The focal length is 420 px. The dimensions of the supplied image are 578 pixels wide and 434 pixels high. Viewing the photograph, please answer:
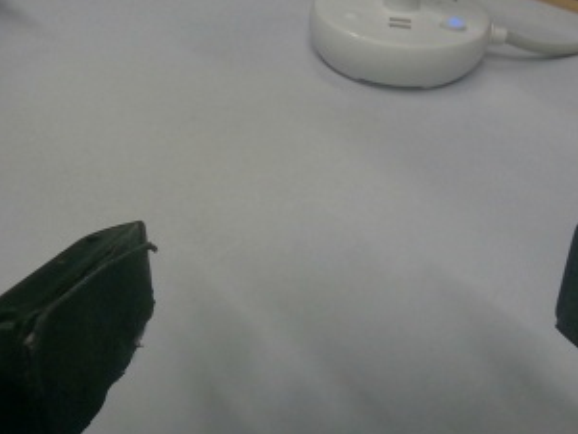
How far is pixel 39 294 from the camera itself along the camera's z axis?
62 mm

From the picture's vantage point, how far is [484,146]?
0.719 ft

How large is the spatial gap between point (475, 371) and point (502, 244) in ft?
0.201

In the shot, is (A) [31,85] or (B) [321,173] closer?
(B) [321,173]

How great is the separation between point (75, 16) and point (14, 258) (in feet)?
0.737

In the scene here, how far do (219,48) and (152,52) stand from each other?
45 mm

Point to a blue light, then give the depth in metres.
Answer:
(454, 24), 0.245 metres

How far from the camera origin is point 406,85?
24.7 centimetres

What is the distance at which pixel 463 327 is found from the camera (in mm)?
151

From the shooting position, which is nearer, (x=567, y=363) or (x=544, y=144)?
(x=567, y=363)

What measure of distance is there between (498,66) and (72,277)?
294mm

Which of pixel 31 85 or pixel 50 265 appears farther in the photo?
pixel 31 85

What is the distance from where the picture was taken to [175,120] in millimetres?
233

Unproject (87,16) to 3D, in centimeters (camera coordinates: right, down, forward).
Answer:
(-15.0, -15.0, 31.7)

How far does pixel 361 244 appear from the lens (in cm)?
17.6

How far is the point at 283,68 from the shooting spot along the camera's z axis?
0.890ft

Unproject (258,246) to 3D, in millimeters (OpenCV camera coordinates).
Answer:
(-13, 13, 176)

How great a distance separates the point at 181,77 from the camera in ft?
0.859
